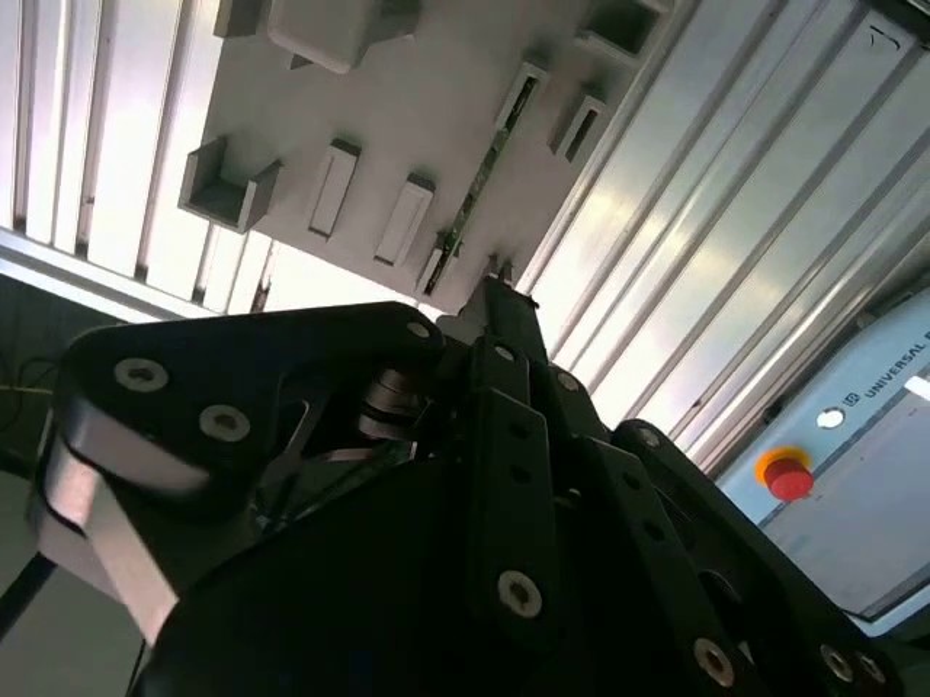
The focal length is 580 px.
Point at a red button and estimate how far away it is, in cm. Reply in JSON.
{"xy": [789, 479], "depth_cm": 38.9}
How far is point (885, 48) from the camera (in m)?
0.30
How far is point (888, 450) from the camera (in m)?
0.40
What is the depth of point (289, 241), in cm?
36.2
